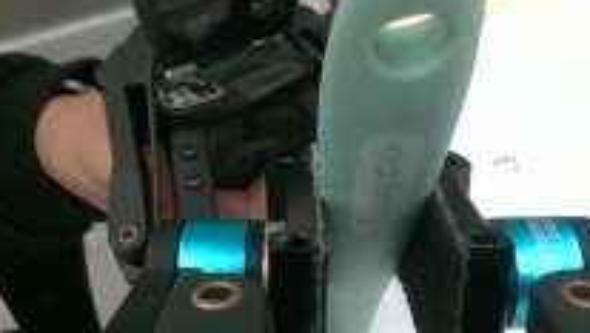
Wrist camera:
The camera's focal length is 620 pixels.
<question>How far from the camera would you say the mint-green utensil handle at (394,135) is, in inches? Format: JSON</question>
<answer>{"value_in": 3.2}</answer>
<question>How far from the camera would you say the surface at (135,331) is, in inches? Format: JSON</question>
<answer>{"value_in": 2.8}</answer>
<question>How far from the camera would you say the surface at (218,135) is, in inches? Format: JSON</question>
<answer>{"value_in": 7.4}</answer>
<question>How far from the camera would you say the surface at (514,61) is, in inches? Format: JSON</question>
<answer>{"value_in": 18.6}</answer>
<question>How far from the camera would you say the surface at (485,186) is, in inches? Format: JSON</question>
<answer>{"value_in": 14.4}</answer>
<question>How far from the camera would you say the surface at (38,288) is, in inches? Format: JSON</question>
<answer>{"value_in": 16.3}</answer>
